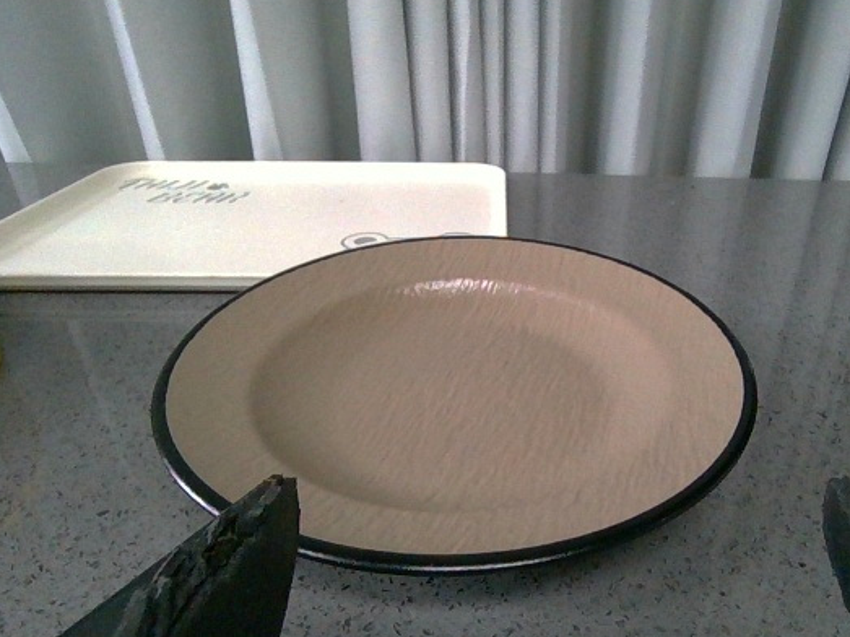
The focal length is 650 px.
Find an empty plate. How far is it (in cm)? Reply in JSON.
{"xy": [688, 473], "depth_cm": 19.5}
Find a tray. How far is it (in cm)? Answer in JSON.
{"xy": [236, 221], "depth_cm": 52.2}
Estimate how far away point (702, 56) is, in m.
0.618
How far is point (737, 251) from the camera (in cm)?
48.2
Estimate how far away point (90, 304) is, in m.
0.392
